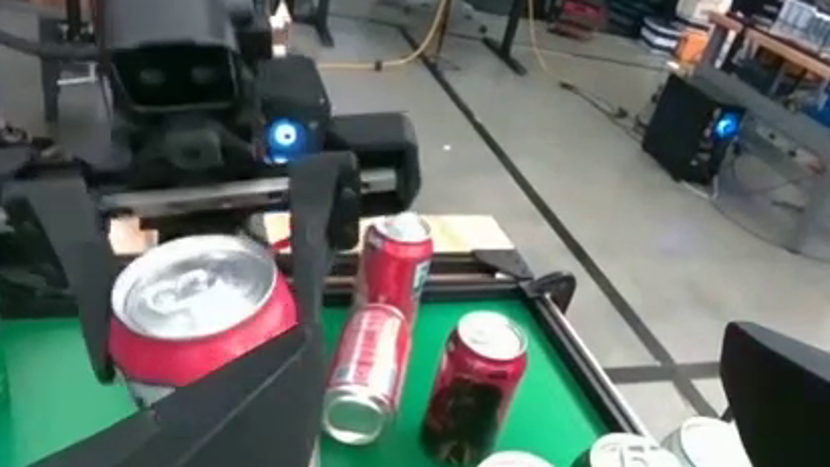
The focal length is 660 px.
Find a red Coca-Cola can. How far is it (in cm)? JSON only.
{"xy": [397, 236], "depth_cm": 58.8}
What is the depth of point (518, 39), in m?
5.071
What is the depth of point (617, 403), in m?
0.645
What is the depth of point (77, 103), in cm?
238.9
